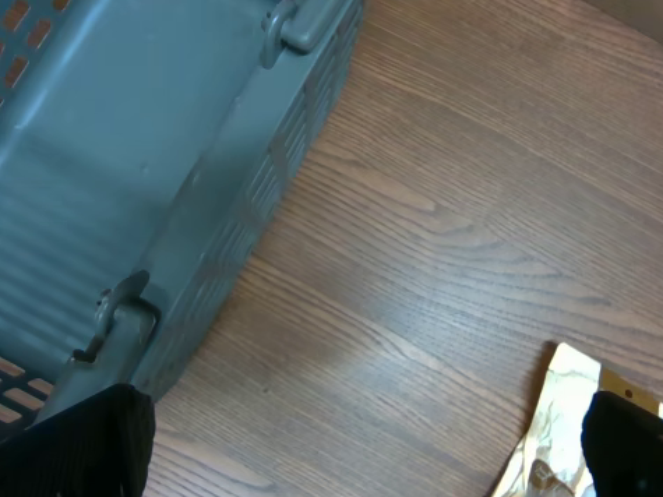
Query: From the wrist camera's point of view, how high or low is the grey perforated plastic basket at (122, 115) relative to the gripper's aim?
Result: 0.5 centimetres up
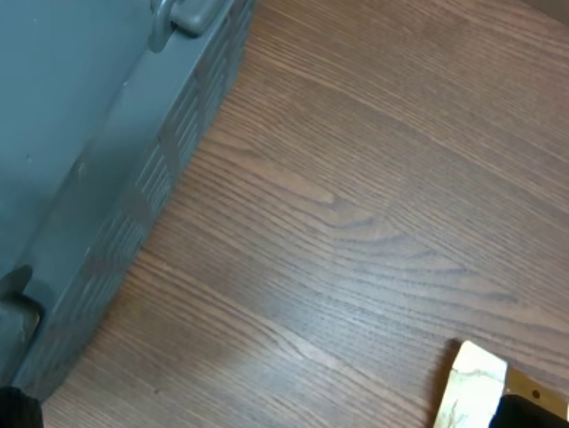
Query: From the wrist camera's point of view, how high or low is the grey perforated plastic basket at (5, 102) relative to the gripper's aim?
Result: 0.8 centimetres up
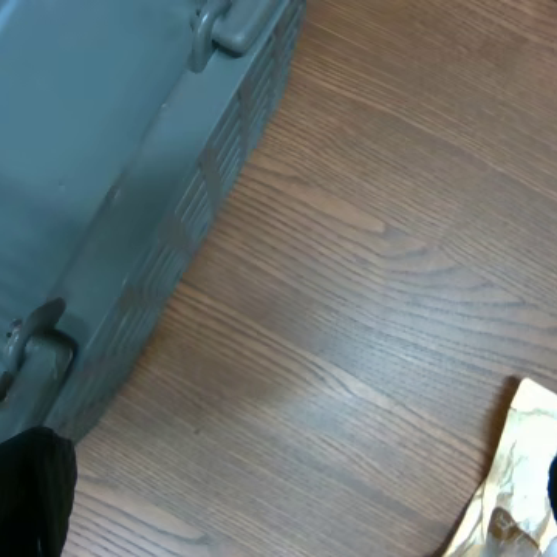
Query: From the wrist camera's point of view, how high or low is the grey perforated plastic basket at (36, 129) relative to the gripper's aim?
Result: 0.6 centimetres up
